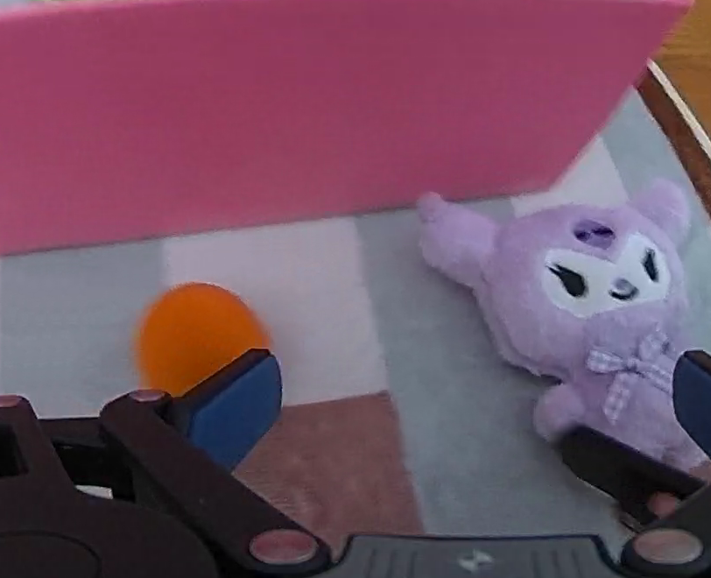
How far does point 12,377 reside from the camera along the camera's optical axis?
0.627ft

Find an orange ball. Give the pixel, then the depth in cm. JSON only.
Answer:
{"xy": [199, 334], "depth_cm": 17.5}

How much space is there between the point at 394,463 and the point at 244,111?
11.2 cm

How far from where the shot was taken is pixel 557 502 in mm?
198

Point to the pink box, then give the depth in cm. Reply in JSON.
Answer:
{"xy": [201, 137], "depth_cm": 17.2}

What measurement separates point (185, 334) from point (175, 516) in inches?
4.05

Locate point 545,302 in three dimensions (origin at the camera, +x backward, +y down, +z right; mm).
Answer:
(-192, 5, 57)

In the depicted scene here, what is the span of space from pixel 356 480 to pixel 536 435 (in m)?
0.06

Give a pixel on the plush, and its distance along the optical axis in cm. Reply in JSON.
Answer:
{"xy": [578, 313], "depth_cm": 19.0}

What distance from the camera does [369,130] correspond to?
185 millimetres

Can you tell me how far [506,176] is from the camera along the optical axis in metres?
0.23

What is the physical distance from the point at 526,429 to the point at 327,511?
7.0cm

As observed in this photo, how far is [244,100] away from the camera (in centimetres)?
16.1

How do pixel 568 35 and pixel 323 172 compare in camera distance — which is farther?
pixel 323 172

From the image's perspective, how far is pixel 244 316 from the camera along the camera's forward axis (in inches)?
7.06

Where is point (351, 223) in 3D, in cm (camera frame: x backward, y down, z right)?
(-23.1, -2.3, -0.1)

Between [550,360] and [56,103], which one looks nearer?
[56,103]

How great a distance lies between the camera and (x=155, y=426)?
0.09m

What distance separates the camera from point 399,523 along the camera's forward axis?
19.1cm
